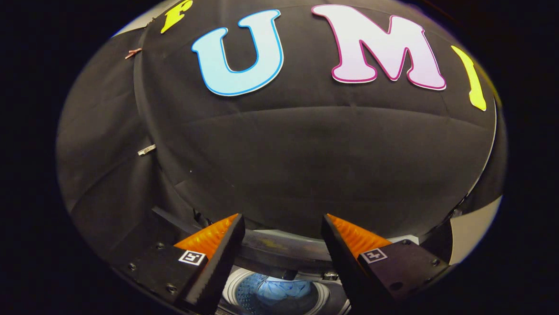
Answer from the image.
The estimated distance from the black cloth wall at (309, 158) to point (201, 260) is 42.7 cm.
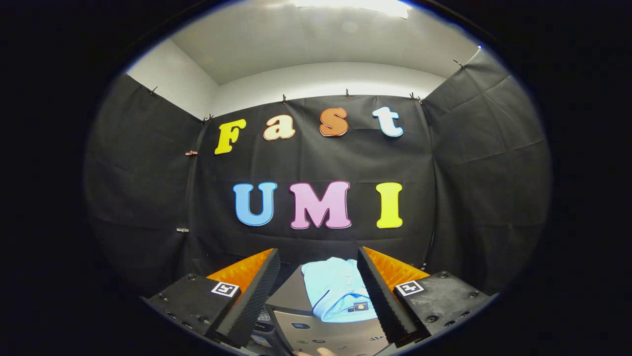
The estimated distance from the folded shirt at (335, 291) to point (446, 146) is 107.3 cm.
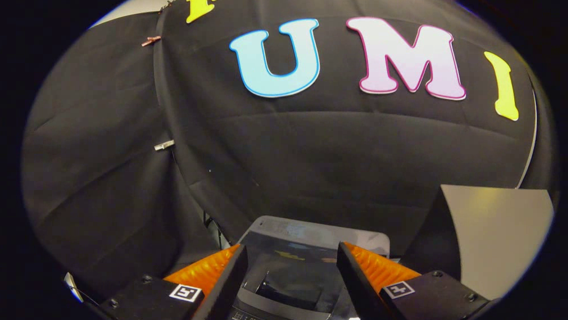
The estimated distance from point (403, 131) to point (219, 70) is 70.7 cm.
